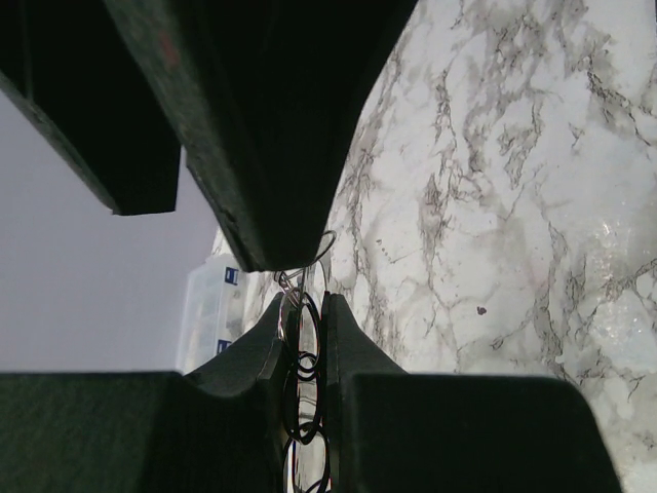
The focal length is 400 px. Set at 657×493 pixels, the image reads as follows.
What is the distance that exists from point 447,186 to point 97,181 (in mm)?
405

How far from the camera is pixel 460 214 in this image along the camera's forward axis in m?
0.418

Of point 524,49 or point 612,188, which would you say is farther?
point 524,49

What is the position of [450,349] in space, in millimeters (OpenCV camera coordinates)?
(112, 93, 380)

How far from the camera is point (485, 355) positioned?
355 mm

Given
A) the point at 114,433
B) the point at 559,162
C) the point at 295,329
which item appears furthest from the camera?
the point at 559,162

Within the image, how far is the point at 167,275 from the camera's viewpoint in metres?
0.745

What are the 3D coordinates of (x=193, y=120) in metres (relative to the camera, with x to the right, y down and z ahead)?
(-0.016, -0.015, 0.047)

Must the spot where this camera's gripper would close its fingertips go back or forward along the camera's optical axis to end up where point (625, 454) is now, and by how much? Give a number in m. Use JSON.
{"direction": "forward", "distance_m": 0.119}

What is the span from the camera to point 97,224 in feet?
2.186

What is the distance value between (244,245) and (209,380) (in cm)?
2.6

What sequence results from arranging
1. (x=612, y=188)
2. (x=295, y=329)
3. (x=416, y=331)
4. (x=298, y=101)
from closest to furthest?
(x=298, y=101) < (x=295, y=329) < (x=612, y=188) < (x=416, y=331)

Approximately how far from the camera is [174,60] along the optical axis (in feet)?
0.138

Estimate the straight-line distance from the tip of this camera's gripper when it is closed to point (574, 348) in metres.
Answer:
0.257

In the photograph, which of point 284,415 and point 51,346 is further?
point 51,346

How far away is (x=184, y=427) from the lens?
3.5 cm

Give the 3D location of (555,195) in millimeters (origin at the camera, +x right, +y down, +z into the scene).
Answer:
(198, -49, 353)

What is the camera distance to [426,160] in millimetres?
472

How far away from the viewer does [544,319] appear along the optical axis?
0.329m

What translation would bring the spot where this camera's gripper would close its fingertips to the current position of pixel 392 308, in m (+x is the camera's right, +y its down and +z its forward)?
(0.073, 0.044, 0.294)

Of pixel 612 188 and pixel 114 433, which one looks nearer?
pixel 114 433

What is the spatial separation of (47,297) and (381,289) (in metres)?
0.515

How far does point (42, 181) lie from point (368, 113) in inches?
20.05

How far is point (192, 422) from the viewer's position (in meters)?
0.037

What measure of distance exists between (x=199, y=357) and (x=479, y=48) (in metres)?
0.594

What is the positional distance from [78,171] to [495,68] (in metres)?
0.471

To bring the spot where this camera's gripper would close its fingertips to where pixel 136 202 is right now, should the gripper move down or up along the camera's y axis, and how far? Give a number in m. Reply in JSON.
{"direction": "up", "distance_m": 0.029}
